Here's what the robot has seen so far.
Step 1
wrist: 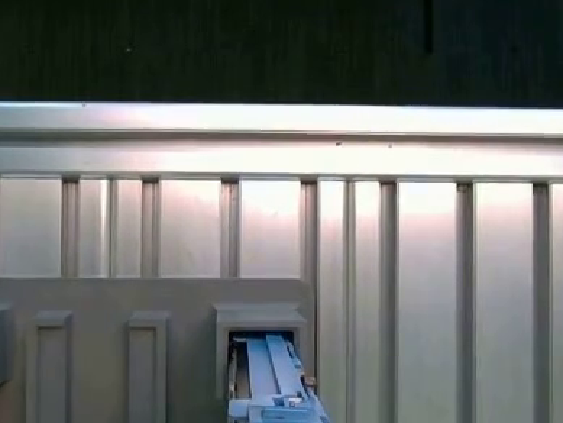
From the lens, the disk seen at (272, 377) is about 19 cm away.
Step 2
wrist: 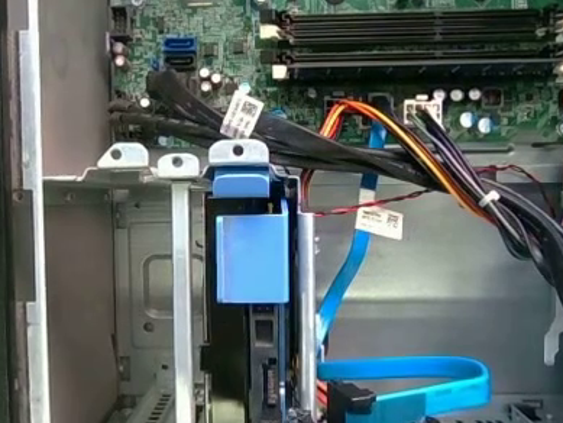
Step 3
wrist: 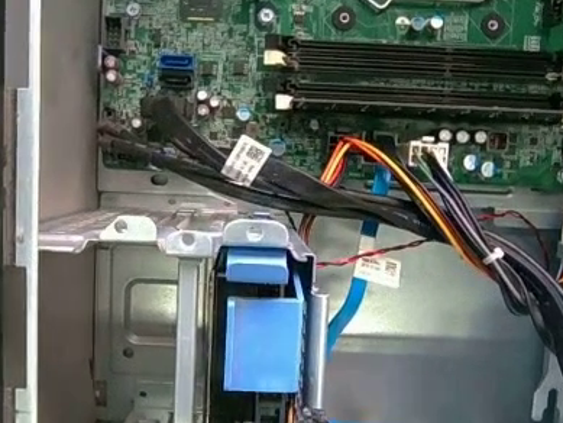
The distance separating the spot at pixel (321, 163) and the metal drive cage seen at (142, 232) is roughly 16 cm.
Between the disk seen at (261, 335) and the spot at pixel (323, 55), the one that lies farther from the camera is the spot at pixel (323, 55).
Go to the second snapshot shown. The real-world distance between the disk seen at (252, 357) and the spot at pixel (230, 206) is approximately 5 cm.
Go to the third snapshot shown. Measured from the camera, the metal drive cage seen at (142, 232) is 15 cm away.
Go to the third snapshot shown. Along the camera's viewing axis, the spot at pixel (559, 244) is 30 cm out.
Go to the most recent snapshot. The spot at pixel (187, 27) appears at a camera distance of 29 cm.
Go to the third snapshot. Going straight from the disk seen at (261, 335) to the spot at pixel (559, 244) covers 20 cm.
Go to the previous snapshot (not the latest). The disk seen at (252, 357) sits 17 cm from the camera.
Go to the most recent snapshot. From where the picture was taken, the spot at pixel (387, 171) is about 26 cm away.
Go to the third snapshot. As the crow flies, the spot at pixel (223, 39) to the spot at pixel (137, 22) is 4 cm.
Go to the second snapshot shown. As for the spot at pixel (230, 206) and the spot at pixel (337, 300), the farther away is the spot at pixel (337, 300).
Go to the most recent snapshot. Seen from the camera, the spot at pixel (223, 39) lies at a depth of 29 cm.
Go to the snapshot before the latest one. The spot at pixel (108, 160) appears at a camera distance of 17 cm.
